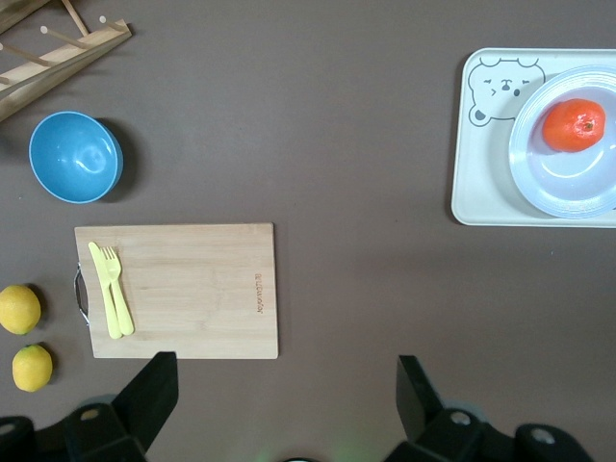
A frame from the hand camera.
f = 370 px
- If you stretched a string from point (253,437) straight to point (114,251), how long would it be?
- They're about 17 inches apart.
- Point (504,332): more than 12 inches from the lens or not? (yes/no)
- Yes
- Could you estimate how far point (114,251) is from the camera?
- The depth is 24 inches.
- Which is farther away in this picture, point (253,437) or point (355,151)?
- Probably point (253,437).
